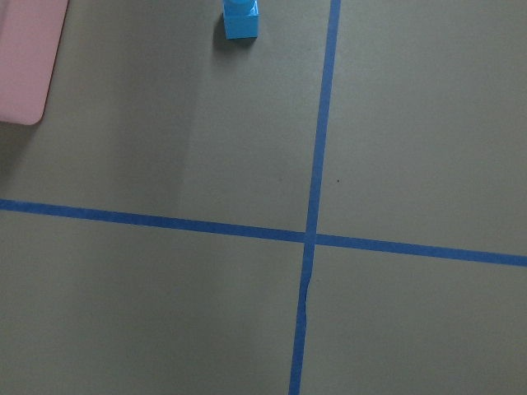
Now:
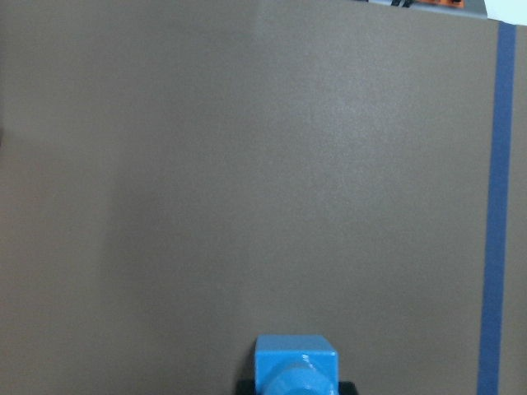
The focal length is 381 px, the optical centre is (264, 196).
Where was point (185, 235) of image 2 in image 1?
out of view
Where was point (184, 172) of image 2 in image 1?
out of view
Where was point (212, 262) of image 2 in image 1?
out of view
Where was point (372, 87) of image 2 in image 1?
out of view
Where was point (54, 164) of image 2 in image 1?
out of view
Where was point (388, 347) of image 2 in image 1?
[286, 14]
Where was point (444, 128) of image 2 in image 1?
out of view
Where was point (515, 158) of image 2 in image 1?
out of view
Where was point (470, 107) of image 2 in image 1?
out of view
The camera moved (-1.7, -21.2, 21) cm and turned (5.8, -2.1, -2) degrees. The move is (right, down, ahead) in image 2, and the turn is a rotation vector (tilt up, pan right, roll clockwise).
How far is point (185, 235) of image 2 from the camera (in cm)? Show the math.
In image 1: out of view, so can't triangulate
Estimated depth ~ 19.1 cm
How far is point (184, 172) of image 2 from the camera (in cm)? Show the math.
In image 1: out of view, so can't triangulate
Estimated depth ~ 19.8 cm
